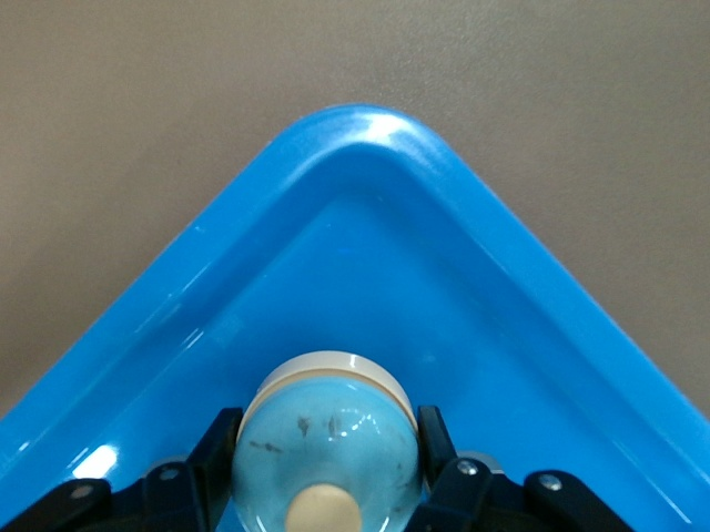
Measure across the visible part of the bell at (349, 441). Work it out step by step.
Actual size ≈ 5.2 cm
Edge pixels: (236, 441), (417, 441)
Size in the image = 417 - 236 = 181 px
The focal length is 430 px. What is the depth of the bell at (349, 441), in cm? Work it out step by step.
Depth = focal length * actual size / size in the image = 430 * 5.2 / 181 = 12.4 cm
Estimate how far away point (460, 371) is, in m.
0.165
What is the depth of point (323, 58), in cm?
15.9
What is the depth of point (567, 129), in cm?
16.1
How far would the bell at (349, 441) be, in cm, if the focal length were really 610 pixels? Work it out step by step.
Depth = focal length * actual size / size in the image = 610 * 5.2 / 181 = 17.5 cm
